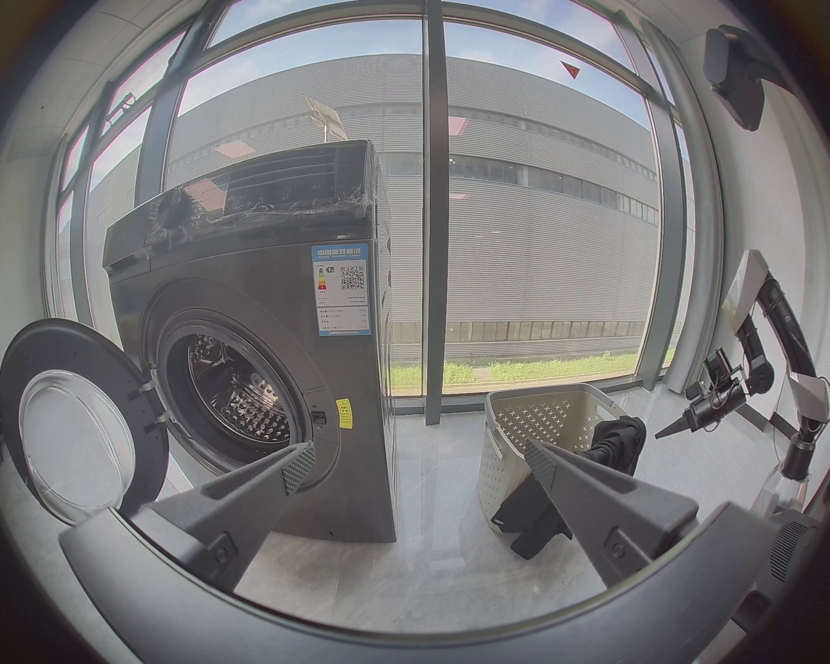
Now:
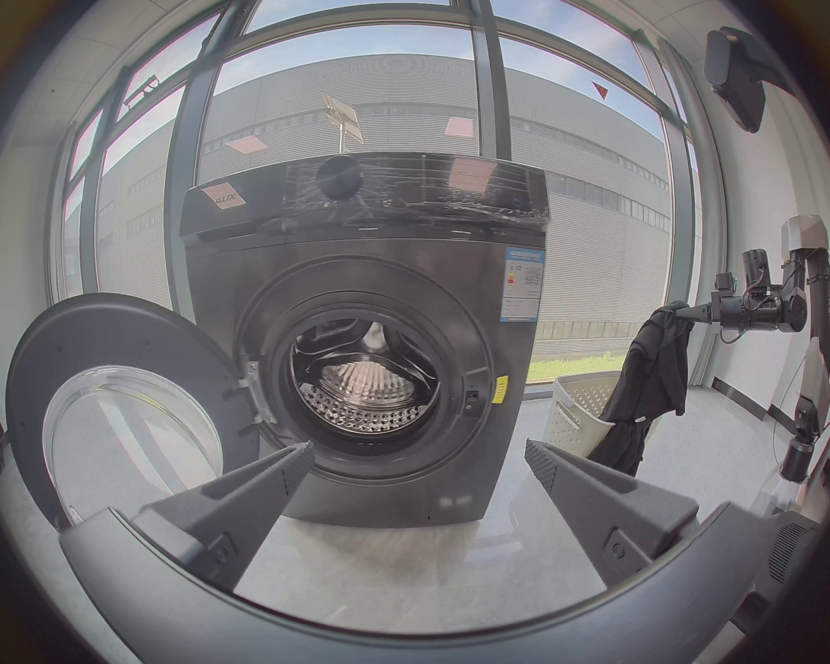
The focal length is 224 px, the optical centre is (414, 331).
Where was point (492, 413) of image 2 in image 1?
[345, 438]
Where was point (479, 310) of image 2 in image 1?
[293, 323]
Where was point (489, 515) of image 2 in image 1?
[402, 538]
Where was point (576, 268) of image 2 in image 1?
[540, 264]
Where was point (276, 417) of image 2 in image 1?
[176, 418]
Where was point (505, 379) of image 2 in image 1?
[346, 402]
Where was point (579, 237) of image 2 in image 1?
[542, 229]
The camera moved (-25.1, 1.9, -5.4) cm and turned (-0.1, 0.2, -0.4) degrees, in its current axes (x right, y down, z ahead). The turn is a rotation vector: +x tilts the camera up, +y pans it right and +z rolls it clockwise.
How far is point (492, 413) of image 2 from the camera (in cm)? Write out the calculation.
Same point in image 1: (345, 438)
Lens distortion: too large to triangulate
Estimated depth ≈ 38.4 cm
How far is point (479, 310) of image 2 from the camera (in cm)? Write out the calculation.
Same point in image 1: (293, 323)
Lens distortion: too large to triangulate
Estimated depth ≈ 32.1 cm
